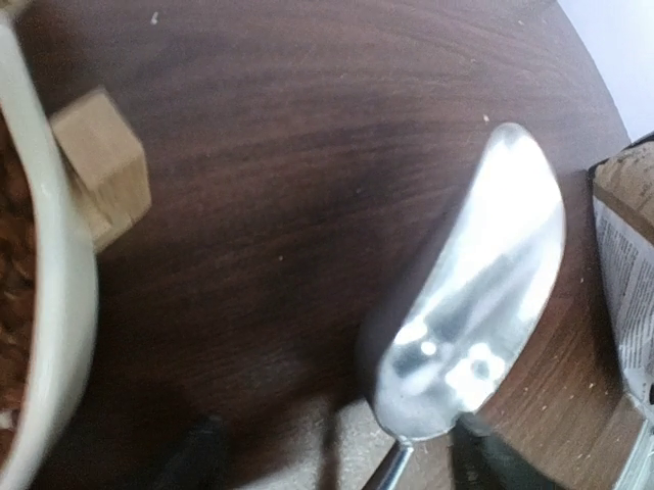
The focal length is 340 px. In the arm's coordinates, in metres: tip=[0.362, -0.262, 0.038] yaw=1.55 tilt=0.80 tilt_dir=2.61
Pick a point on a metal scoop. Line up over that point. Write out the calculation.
Metal scoop: pixel (453, 326)
Where the gripper would land: (307, 417)
Offset right in the image ≈ 0.024 m
Offset up in the image ≈ 0.033 m
Image right, in the arm's axes = (cos(yaw), sin(yaw)) = (cos(1.55), sin(1.55)) = (0.021, 1.000)
Image up, in the arm's axes = (-sin(yaw), cos(yaw)) = (-1.000, 0.021)
Move = offset right × image right + offset up × image up = 0.024 × (0.021, 1.000) + 0.033 × (-1.000, 0.021) = (-0.032, 0.025) m
Target = tip + move = (0.362, -0.262) + (-0.032, 0.025) = (0.330, -0.237) m
Length of the move = √((-0.032)² + 0.025²) = 0.041 m
Lined up before the move (within 0.02 m)? 0.041 ≥ 0.02, so no
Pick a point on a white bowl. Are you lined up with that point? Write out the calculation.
White bowl: pixel (66, 273)
Where the gripper would land: (307, 417)
Offset right in the image ≈ -0.071 m
Offset up in the image ≈ 0.038 m
Image right, in the arm's axes = (cos(yaw), sin(yaw)) = (cos(1.55), sin(1.55)) = (0.021, 1.000)
Image up, in the arm's axes = (-sin(yaw), cos(yaw)) = (-1.000, 0.021)
Move = offset right × image right + offset up × image up = -0.071 × (0.021, 1.000) + 0.038 × (-1.000, 0.021) = (-0.039, -0.070) m
Target = tip + move = (0.362, -0.262) + (-0.039, -0.070) = (0.323, -0.332) m
Length of the move = √((-0.039)² + (-0.070)²) = 0.080 m
Lined up (within 0.02 m)? 0.080 ≥ 0.02, so no
